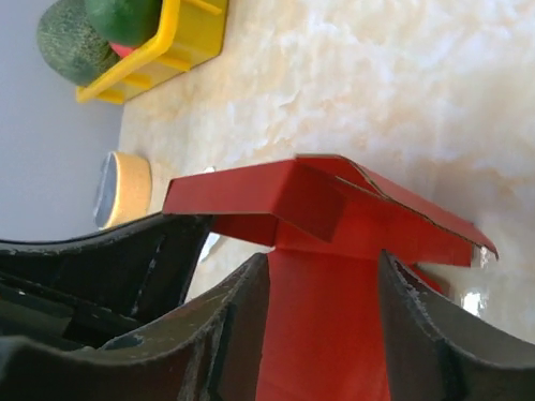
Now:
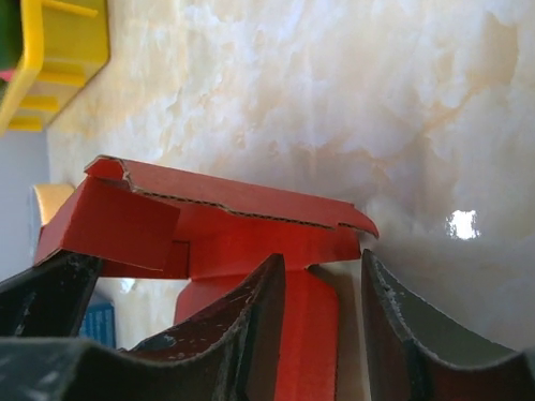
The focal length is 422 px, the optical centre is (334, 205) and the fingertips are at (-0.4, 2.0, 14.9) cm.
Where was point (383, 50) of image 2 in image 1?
[528, 93]
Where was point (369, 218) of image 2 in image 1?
[487, 236]
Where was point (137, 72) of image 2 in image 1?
[251, 69]
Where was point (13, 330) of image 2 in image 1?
[147, 263]
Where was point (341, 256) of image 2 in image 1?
[454, 261]
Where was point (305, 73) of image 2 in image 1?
[444, 99]
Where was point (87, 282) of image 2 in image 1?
[202, 233]
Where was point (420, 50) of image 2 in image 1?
out of view
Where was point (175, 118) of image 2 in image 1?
[288, 115]
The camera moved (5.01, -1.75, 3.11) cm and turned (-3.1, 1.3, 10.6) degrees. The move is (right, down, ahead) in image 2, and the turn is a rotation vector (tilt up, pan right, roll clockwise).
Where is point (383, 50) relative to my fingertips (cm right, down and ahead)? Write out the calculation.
Match in image 1: (528, 93)
Lens distortion: small
Corrected for the turn = (528, 93) rotated by (3.1, -1.3, -10.6) degrees = (494, 36)
Disparity in x = 494 − 383 = 111 px
Pixels from centre = 494 − 334 = 160 px
Depth = (focal length × move right − pixels from centre × move ahead) ÷ disparity = (422 × 5.01 − 160 × 3.11) ÷ 111 = (2114.22 − 497.6) ÷ 111 = 1616.62 ÷ 111 = 14.6 cm
Right of the camera = (x − centre x) × depth ÷ focal length = (383 − 334) × 14.6 ÷ 422 = 1.7 cm
Down from the camera = (y − centre y) × depth ÷ focal length = (50 − 205) × 14.6 ÷ 422 = -5.4 cm
From the fingertips = (right, down, depth) − fingertips = (1.7, -5.4, 14.6) − (-0.4, 2.0, 14.9) = (2.1, -7.4, -0.3) cm
Between the fingers? no
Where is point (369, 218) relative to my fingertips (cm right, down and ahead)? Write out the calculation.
Match in image 1: (487, 236)
Lens distortion: small
Corrected for the turn = (487, 236) rotated by (3.1, -1.3, -10.6) degrees = (477, 186)
Disparity in x = 477 − 369 = 108 px
Pixels from centre = 477 − 334 = 143 px
Depth = (focal length × move right − pixels from centre × move ahead) ÷ disparity = (422 × 5.01 − 143 × 3.11) ÷ 108 = (2114.22 − 444.73) ÷ 108 = 1669.49 ÷ 108 = 15.5 cm
Right of the camera = (x − centre x) × depth ÷ focal length = (369 − 334) × 15.5 ÷ 422 = 1.3 cm
Down from the camera = (y − centre y) × depth ÷ focal length = (218 − 205) × 15.5 ÷ 422 = 0.5 cm
From the fingertips = (right, down, depth) − fingertips = (1.3, 0.5, 15.5) − (-0.4, 2.0, 14.9) = (1.7, -1.5, 0.6) cm
Between the fingers? maybe
